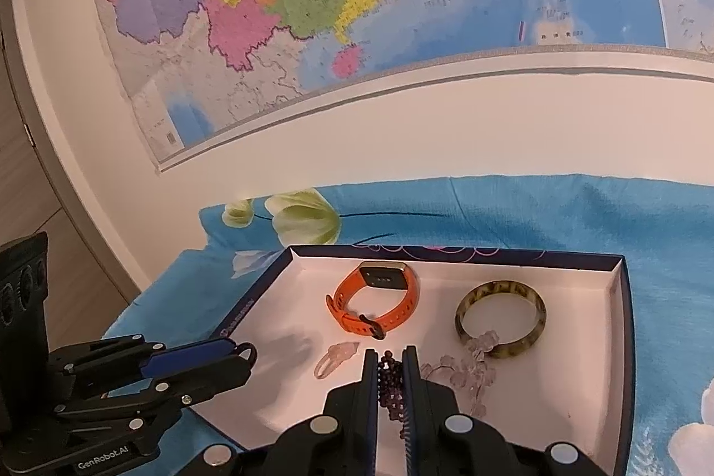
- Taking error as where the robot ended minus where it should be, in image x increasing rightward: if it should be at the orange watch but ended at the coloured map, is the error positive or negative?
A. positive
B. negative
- B. negative
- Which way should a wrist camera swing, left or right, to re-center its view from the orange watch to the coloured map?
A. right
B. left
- B. left
